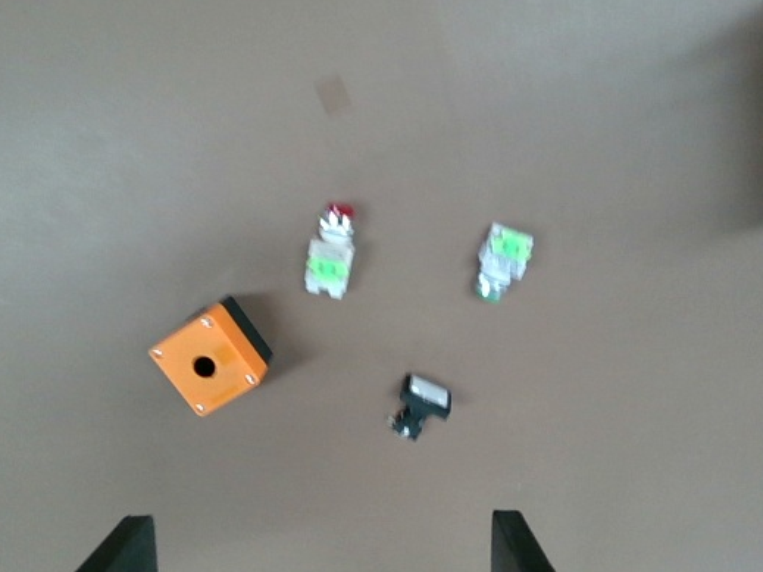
Taking the orange box at (208, 358) as the fixed target, in which direction, right or left, must the red button travel within the frame?
left
Is the orange box at (208, 358) too wide to fit between gripper fingers that open to 7 inches?
no
To get to the orange box at (208, 358), what vertical direction in the photo does the red button need to move in?
down
